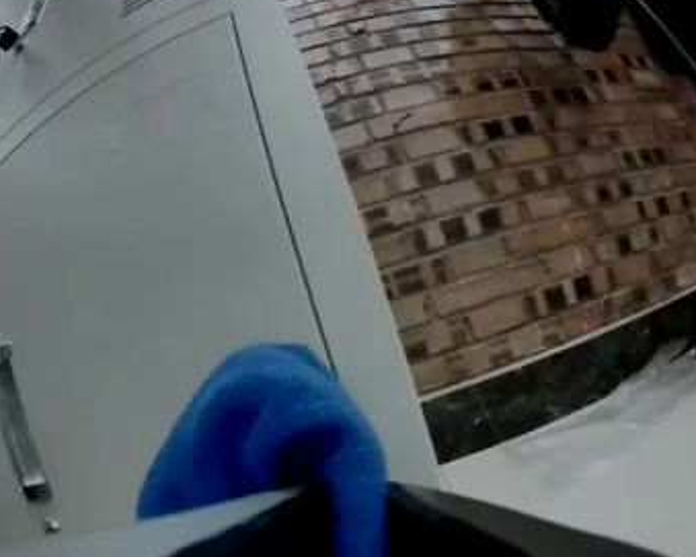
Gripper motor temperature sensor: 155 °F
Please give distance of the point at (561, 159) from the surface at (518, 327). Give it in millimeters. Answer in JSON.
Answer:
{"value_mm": 392}
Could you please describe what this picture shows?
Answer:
A gripper holds a blue cloth in front of a pale grey panel with a metal handle, beside a surface with a brown brick-like tile pattern.
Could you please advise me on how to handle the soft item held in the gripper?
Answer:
Keep a gentle but steady grip on the fabric so it doesn't slip, and take care not to snag it on the metal handle.
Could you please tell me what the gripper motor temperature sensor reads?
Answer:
The gripper motor temperature sensor reads 155 °F.
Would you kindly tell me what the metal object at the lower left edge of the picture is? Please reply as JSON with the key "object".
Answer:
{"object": "handle"}
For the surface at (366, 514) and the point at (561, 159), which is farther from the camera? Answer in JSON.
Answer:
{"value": "point at (561, 159)"}
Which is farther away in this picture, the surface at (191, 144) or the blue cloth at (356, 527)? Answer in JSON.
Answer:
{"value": "surface at (191, 144)"}
